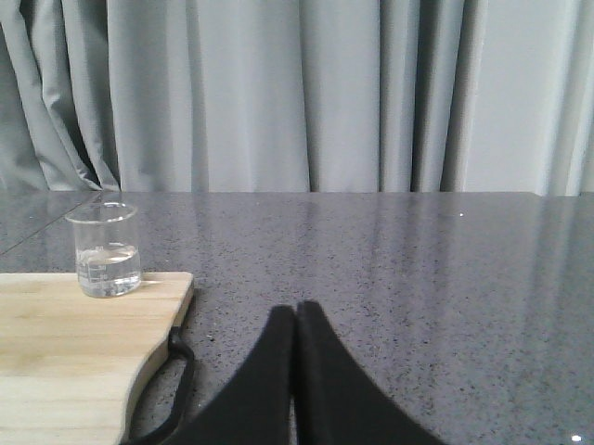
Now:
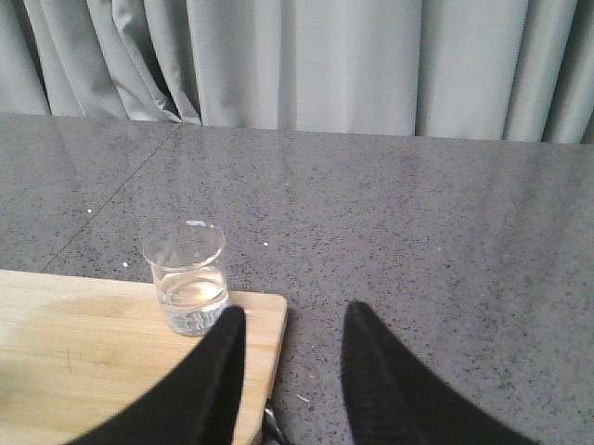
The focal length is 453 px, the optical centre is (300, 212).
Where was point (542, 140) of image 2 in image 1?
[410, 191]
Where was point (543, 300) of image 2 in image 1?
[404, 271]
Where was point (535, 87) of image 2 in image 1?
[396, 148]
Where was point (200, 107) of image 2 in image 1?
[119, 175]
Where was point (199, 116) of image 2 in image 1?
[118, 183]
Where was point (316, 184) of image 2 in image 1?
[225, 220]
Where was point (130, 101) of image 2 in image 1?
[52, 173]
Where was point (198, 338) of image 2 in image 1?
[111, 298]
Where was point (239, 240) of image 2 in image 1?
[153, 254]
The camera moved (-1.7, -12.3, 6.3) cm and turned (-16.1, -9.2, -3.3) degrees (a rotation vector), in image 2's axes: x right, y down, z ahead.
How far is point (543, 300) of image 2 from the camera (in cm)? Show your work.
Same point in image 1: (404, 271)
Lens distortion: small
Corrected for the turn = (404, 271) rotated by (16.1, 9.2, 3.3) degrees = (485, 151)
Shift in y = 151 - 300 = -149 px
Pixels from centre = 151 - 212 = -61 px
Depth = (focal length * move down - pixels from centre * move ahead) / shift = (453 * (-12.3) - (-61) * 6.3) / (-149) = (-5571.9 - (-384.3)) / (-149) = -5187.6 / (-149) = 34.8 cm
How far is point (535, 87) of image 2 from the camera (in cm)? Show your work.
Same point in image 1: (396, 148)
Lens distortion: small
Corrected for the turn = (396, 148) rotated by (16.1, 9.2, 3.3) degrees = (496, 10)
Shift in y = 10 - 87 = -77 px
Pixels from centre = 10 - 212 = -202 px
Depth = (focal length * move down - pixels from centre * move ahead) / shift = (453 * (-12.3) - (-202) * 6.3) / (-77) = (-5571.9 - (-1272.6)) / (-77) = -4299.3 / (-77) = 55.8 cm
